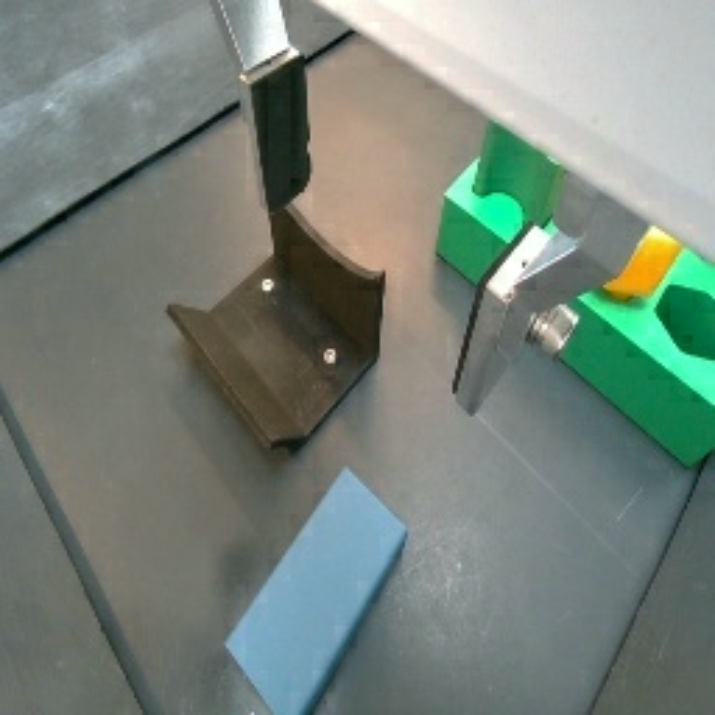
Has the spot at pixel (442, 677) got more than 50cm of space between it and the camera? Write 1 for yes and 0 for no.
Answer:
0
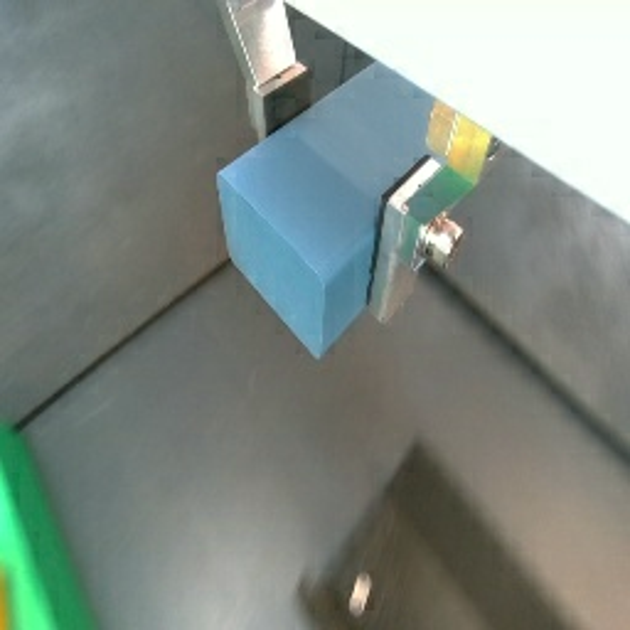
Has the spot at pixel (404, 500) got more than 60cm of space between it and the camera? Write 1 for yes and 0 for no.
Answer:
0
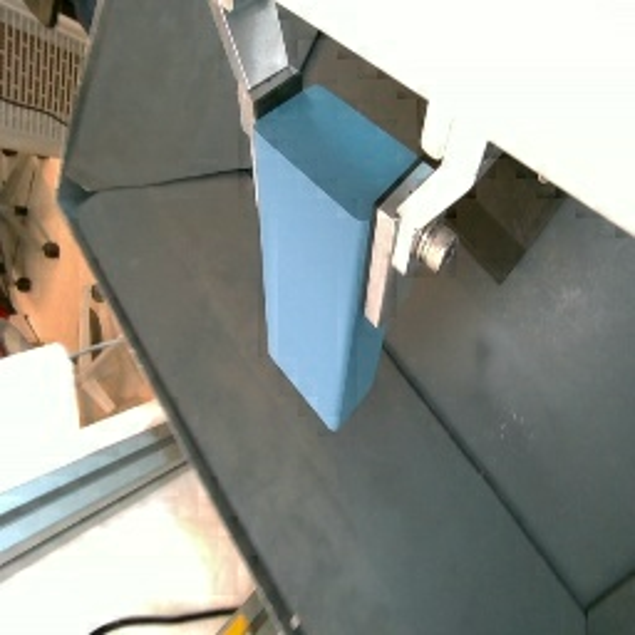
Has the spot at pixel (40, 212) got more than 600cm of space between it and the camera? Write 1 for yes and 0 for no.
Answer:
0
